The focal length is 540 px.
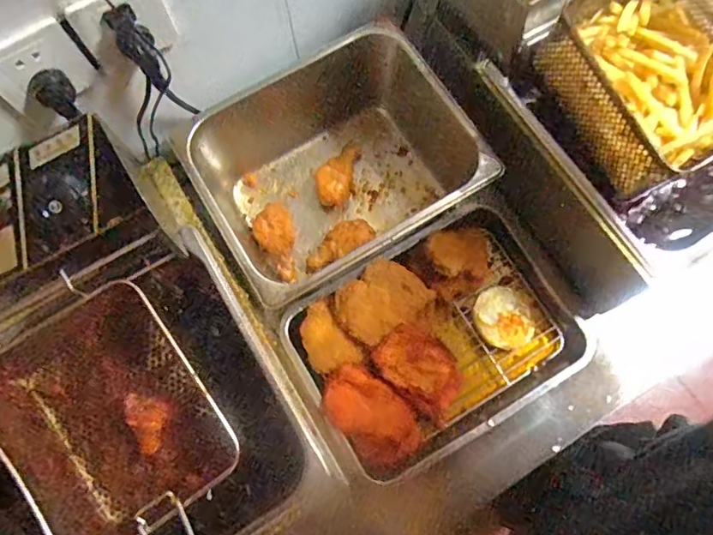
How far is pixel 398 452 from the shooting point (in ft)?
2.172

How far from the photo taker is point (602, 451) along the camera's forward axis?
60.7 centimetres

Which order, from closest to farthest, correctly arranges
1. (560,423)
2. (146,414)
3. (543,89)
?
(146,414) → (543,89) → (560,423)

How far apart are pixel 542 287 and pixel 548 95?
9.59 inches

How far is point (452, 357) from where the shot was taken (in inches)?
26.59

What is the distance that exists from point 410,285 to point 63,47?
1.460 feet

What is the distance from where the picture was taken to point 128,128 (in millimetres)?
588

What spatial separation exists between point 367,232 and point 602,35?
36.1 centimetres

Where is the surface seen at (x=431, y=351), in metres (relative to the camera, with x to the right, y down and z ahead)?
(0.093, 0.104, 0.669)

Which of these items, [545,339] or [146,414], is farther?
[545,339]

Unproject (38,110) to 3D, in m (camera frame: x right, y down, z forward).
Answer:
(-0.311, -0.154, 0.528)

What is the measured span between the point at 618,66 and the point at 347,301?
0.415 metres

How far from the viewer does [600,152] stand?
604 mm

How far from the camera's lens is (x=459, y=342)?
715 mm

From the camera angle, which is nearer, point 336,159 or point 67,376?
point 67,376

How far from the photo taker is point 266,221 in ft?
2.380

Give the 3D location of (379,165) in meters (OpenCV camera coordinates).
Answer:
(0.033, -0.149, 0.786)

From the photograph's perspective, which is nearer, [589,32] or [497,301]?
[589,32]

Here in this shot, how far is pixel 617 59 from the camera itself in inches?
24.22

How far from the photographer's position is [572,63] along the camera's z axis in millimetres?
567

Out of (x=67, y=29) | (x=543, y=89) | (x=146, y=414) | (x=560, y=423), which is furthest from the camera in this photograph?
(x=560, y=423)

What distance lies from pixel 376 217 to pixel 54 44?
432 mm

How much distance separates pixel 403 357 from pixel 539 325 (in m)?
0.190
